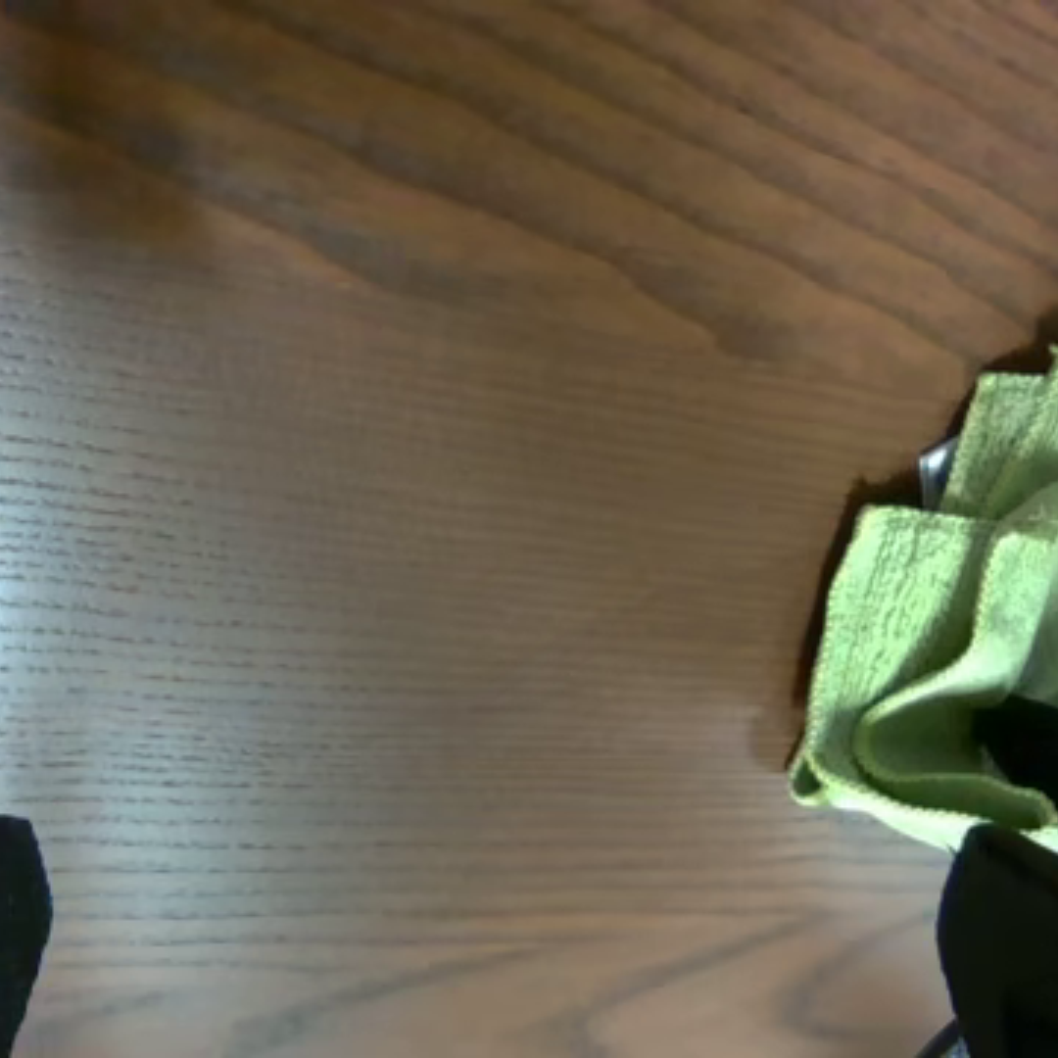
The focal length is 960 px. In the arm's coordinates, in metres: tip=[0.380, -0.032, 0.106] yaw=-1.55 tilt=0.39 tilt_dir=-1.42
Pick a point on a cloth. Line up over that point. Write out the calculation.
Cloth: pixel (1041, 592)
Where the gripper would land: (261, 484)
Offset right in the image: about 0.200 m
Offset up in the image: about -0.047 m
Image right, in the arm's axes = (cos(yaw), sin(yaw)) = (cos(-1.55), sin(-1.55)) = (0.021, -1.000)
Image up, in the arm's axes = (-sin(yaw), cos(yaw)) = (1.000, 0.021)
Move = offset right * image right + offset up * image up = 0.200 * (0.021, -1.000) + (-0.047) * (1.000, 0.021) = (-0.043, -0.201) m
Target = tip + move = (0.380, -0.032) + (-0.043, -0.201) = (0.337, -0.233) m
Distance to move = sqrt((-0.043)^2 + (-0.201)^2) = 0.206 m
Lined up before the move (within 0.02 m)? 0.206 >= 0.02, so no
